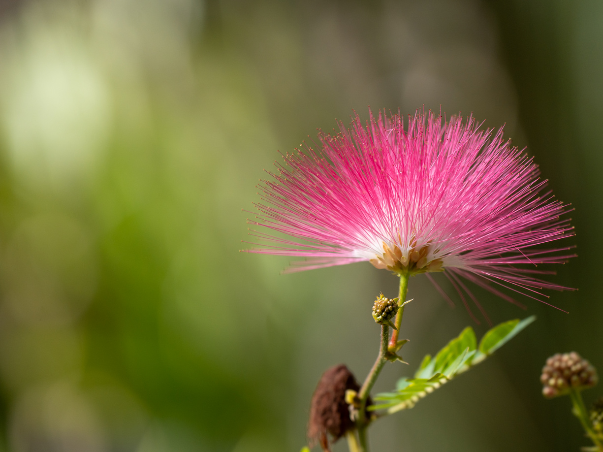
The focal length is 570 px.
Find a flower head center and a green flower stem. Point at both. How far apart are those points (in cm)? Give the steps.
Flower head center: pixel (407, 259), depth ≈ 9.4 cm
Green flower stem: pixel (373, 374), depth ≈ 8.6 cm
Offset across the image ≈ 1.8 cm
Depth offset = 9.4 - 8.6 = 0.8 cm
Distance = √(offset across the image² + depth offset²) = √(1.8² + 0.8²) = 2.0 cm
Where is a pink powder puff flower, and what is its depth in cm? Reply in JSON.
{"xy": [416, 204], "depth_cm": 9.3}
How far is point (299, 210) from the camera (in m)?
0.100
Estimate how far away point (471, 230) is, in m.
0.095
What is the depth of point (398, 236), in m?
0.094
